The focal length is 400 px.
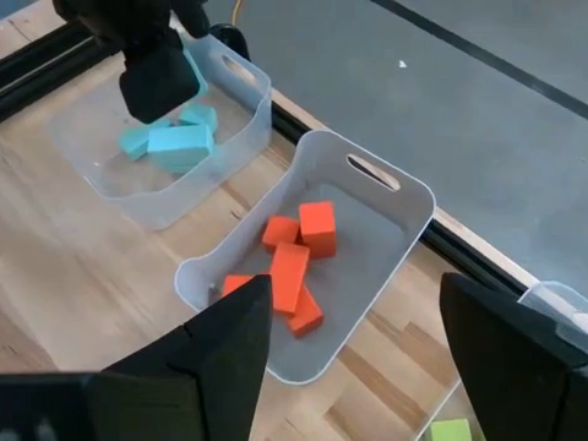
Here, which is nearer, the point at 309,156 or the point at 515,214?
the point at 309,156

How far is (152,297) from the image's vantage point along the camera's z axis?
1.307 ft

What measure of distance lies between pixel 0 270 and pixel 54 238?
0.057m

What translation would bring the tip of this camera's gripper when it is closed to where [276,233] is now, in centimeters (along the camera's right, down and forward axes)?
(-3.5, -0.6, 27.4)

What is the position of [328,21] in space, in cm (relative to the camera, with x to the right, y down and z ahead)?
(17.4, -98.1, 194.1)

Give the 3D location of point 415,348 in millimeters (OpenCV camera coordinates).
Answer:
(111, 116, 352)

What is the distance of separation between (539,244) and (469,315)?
145.9 centimetres

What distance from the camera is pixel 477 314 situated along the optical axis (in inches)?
3.18

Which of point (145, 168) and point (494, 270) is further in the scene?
point (145, 168)

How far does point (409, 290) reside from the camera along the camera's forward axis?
377mm

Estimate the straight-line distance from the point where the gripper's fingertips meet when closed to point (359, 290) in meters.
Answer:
0.279

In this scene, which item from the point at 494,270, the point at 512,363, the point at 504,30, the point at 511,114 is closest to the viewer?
the point at 512,363

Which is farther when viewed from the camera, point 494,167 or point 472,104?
point 472,104

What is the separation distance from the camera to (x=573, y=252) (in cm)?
127.3

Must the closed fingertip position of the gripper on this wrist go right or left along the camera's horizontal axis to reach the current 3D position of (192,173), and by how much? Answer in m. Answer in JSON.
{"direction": "left", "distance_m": 0.120}

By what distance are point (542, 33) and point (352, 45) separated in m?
0.914

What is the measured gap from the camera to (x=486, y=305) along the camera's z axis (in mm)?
80

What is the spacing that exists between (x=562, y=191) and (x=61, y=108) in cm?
155.7

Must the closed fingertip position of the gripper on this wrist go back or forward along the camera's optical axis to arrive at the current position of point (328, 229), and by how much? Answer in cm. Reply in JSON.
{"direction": "forward", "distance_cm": 23.7}

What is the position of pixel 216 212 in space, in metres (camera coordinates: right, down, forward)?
(-0.084, -0.009, 0.441)

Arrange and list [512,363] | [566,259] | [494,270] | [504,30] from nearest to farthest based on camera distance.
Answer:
1. [512,363]
2. [494,270]
3. [566,259]
4. [504,30]

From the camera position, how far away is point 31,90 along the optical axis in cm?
53.0

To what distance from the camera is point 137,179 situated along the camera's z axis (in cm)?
46.9

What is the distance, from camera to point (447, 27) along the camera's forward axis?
73.39 inches

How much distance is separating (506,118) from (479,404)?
1777 millimetres

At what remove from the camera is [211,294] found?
0.383 metres

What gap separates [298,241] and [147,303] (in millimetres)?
158
